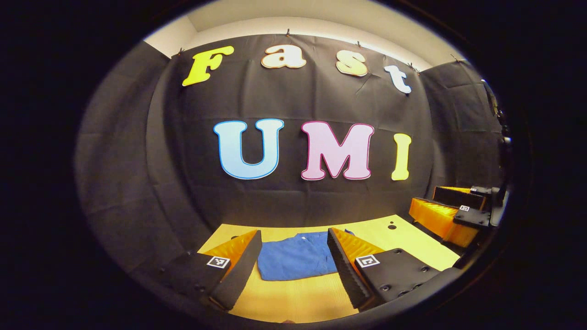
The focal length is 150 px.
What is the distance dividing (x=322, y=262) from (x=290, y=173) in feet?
1.498

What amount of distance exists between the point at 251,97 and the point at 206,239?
1.010 meters

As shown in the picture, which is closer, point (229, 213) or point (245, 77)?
point (245, 77)

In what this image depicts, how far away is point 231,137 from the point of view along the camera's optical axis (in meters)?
0.603

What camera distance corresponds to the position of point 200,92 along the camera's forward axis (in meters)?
0.541

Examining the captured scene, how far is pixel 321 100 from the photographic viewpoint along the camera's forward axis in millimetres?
601

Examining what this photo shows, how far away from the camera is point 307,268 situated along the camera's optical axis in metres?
0.416

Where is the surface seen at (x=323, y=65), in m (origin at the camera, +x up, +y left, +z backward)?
(0.611, -0.154, -0.566)

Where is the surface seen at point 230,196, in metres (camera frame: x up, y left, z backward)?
(-0.157, 0.310, -0.670)

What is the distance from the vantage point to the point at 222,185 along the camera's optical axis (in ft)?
2.139

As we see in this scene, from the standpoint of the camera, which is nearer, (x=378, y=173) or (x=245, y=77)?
(x=245, y=77)

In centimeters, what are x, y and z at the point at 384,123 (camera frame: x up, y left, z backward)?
(27.7, -48.1, -63.5)

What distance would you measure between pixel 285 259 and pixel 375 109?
909 mm

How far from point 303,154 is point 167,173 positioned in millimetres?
753

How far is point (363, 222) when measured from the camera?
2.558 feet

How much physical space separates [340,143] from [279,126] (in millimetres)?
289

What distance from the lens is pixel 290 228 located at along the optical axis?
2.481 feet

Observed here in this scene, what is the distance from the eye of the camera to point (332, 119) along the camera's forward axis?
620 millimetres

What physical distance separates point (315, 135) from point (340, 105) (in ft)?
0.706

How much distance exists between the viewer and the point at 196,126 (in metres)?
0.575
